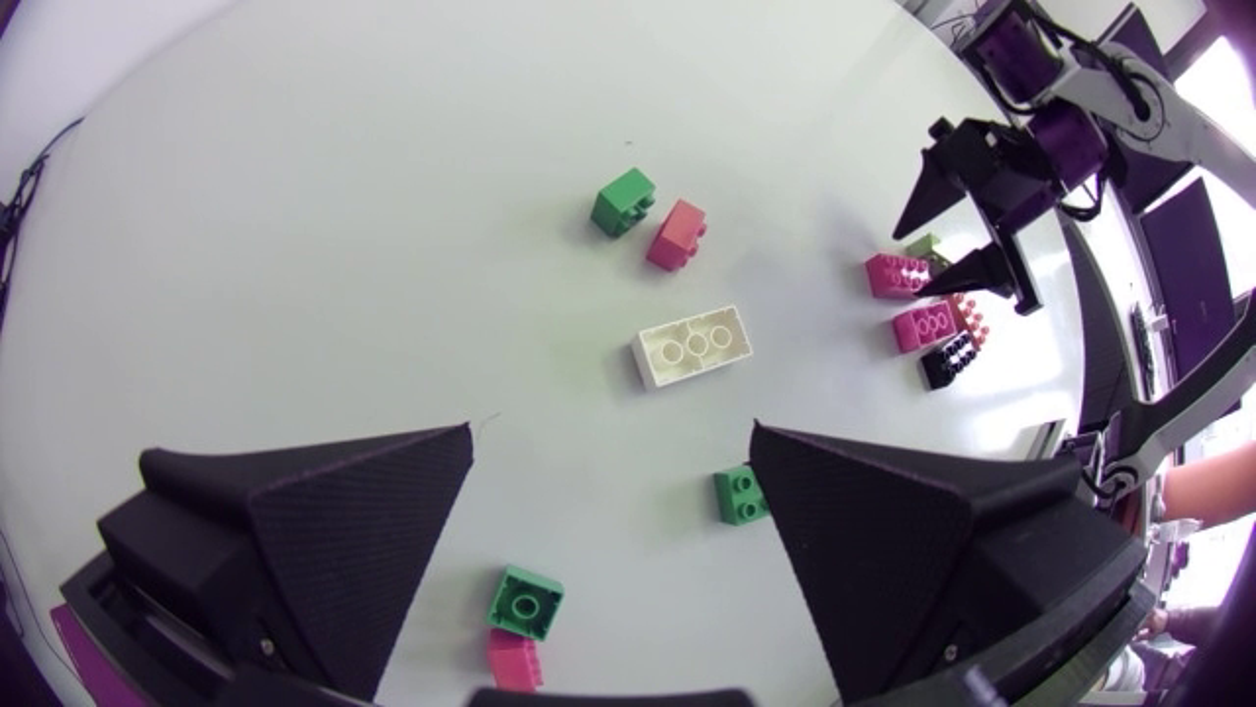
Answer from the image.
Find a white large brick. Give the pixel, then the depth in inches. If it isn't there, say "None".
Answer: (691, 348), 10 inches
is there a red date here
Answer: No.
